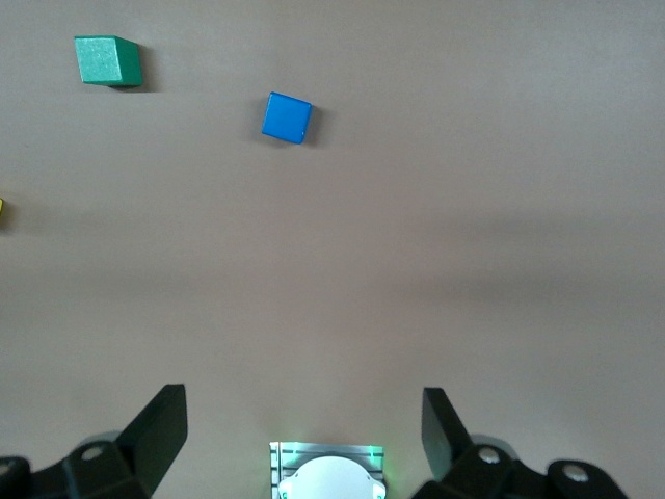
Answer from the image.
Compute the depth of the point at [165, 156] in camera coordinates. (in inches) About 21 inches
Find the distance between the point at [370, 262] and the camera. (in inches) About 23 inches
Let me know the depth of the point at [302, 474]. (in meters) About 0.67 meters
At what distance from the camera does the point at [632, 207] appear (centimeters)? About 55 centimeters
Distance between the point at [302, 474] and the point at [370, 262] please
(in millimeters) About 383 millimeters
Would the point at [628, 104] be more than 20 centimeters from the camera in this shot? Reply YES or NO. YES
